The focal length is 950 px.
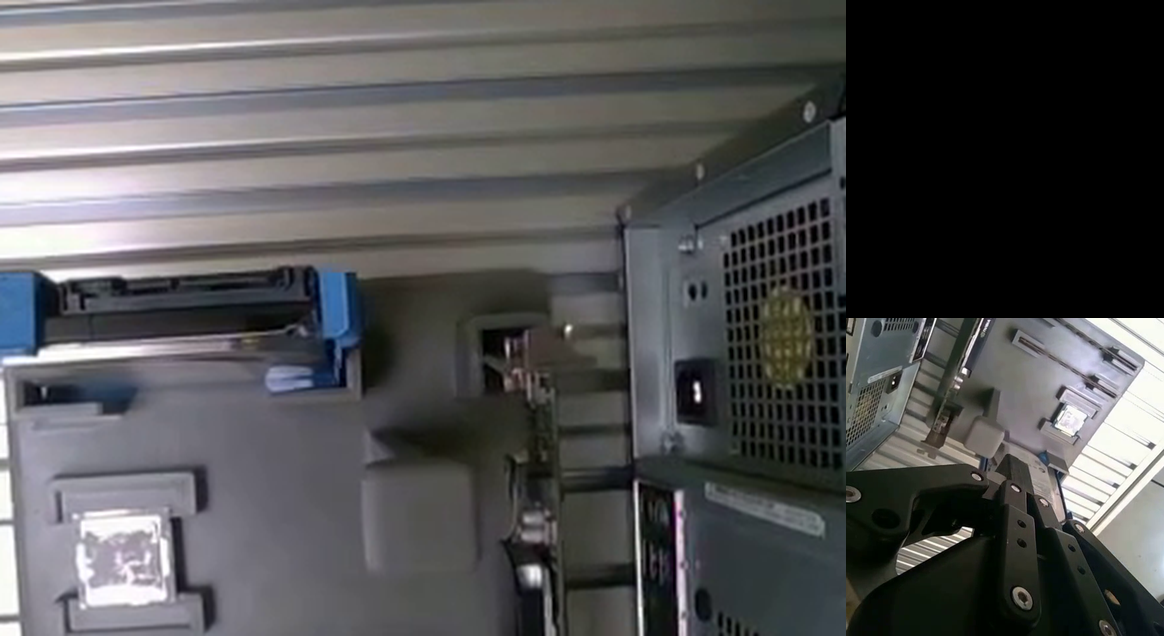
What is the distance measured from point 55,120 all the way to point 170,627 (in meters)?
0.205

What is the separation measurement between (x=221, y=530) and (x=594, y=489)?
0.149 meters

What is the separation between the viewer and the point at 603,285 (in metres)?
0.389

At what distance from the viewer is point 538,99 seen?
0.392 meters

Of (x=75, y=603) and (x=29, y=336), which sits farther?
(x=75, y=603)

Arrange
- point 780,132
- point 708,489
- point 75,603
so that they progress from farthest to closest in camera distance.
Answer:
point 75,603 > point 708,489 > point 780,132

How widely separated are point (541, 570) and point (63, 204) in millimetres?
231

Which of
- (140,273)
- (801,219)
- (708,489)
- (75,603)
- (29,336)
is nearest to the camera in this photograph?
(29,336)

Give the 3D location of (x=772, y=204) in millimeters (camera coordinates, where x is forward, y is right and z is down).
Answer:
(292, 103, -33)

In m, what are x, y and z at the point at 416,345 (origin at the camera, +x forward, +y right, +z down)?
(0.373, -0.003, 0.011)

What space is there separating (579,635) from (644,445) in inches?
3.17

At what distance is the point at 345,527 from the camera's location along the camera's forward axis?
364mm

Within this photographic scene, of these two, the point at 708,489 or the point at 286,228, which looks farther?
the point at 286,228

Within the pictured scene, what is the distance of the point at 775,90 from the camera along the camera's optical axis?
1.317ft

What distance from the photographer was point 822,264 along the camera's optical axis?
26.5 cm

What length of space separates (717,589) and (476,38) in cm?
22.8

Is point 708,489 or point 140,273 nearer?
point 708,489

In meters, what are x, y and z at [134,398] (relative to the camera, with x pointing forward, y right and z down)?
(0.357, -0.112, 0.031)

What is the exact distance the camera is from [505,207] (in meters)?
0.387

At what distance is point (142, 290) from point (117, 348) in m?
0.015

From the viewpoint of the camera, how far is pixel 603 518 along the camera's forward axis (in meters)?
0.382

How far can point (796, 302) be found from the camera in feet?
0.919

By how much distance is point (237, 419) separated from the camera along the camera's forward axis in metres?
0.362
